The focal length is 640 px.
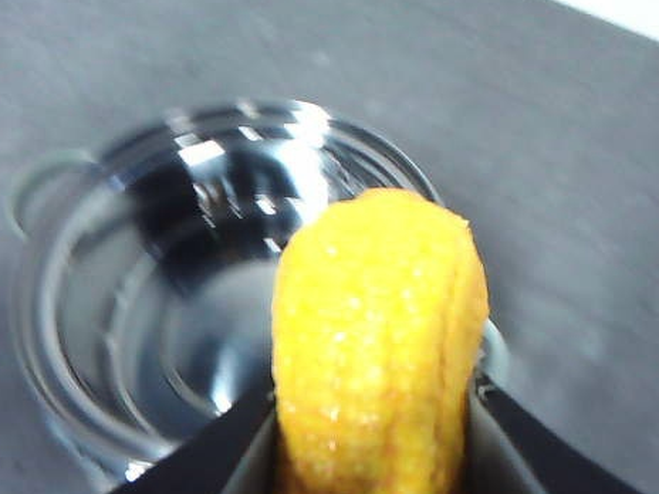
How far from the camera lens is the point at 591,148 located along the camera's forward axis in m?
0.549

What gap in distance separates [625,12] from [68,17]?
21.51 inches

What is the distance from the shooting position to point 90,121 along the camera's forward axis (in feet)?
1.930

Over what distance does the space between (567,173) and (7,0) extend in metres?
0.572

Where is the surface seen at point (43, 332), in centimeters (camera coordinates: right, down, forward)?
(-14.6, 4.4, 34.0)

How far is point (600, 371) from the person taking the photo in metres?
0.449

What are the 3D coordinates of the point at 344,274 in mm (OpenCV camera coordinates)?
(2, 5, 105)

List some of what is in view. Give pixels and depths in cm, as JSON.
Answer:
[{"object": "yellow corn", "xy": [378, 305], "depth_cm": 10.1}, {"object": "open steamer", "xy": [95, 294], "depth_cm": 38.5}]

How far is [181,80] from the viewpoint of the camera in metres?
0.611

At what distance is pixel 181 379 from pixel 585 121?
407 mm

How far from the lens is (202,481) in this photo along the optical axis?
0.086m

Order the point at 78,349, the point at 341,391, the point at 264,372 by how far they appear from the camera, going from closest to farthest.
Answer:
the point at 341,391 < the point at 78,349 < the point at 264,372

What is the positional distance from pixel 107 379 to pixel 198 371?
6.4 cm

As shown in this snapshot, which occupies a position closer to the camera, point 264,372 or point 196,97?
point 264,372

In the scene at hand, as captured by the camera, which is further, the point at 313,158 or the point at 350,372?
the point at 313,158

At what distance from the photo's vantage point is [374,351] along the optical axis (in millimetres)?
98

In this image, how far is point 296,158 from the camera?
1.355ft

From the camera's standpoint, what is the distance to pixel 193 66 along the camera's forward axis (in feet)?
2.035
